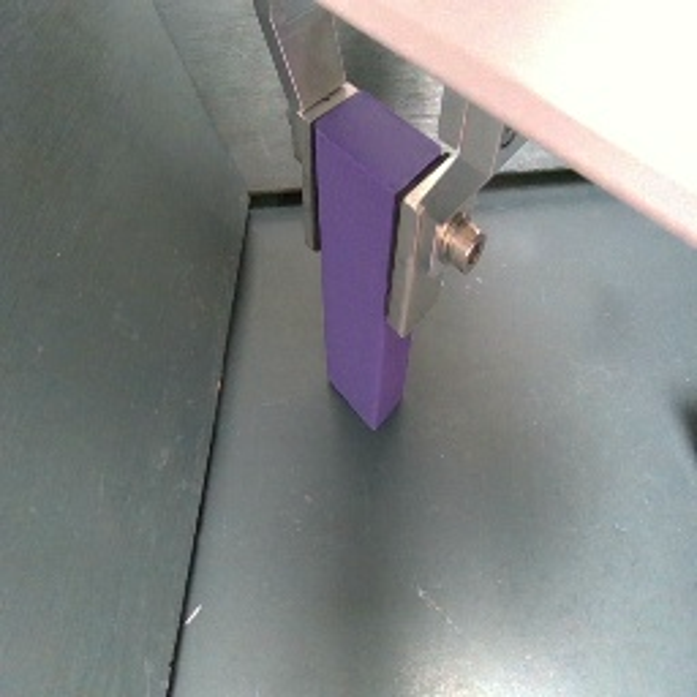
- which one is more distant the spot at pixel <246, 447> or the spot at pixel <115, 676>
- I'd go with the spot at pixel <246, 447>.
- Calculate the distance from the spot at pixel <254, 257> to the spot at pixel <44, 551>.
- About 15.2 cm.
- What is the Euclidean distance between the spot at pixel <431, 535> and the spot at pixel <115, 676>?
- Close to 11.5 cm.
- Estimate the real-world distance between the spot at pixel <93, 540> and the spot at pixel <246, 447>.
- Close to 6.6 cm.
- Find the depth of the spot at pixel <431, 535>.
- Around 16.8 cm.
